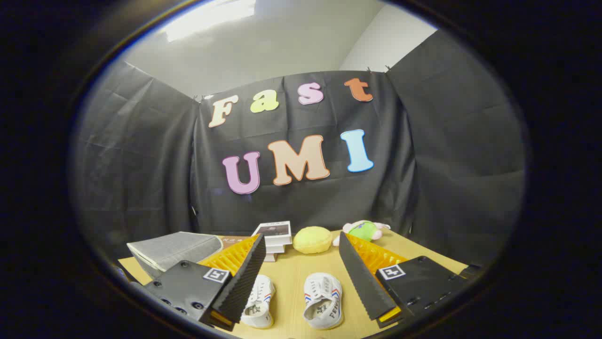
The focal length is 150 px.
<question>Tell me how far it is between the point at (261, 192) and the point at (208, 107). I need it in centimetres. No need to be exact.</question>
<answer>around 109 cm</answer>
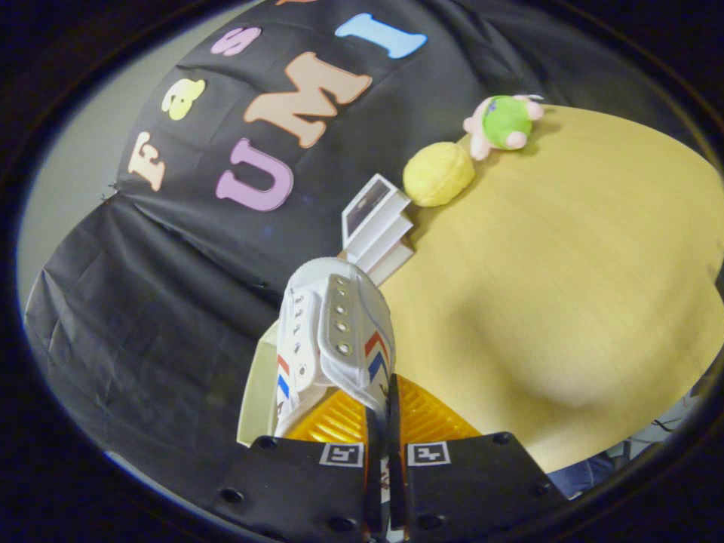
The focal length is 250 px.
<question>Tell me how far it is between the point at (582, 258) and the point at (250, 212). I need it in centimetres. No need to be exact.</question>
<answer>around 115 cm</answer>
